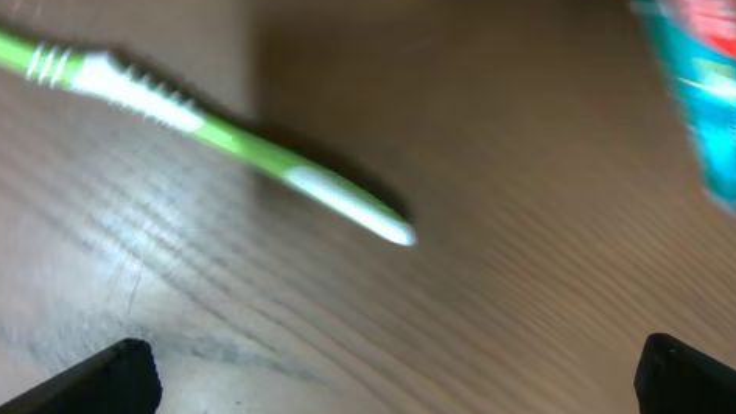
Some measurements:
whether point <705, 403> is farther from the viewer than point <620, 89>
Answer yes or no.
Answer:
no
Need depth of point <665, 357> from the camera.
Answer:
8.6 cm
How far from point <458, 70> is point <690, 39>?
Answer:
7.9 cm
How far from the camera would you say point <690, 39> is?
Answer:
16.4 cm
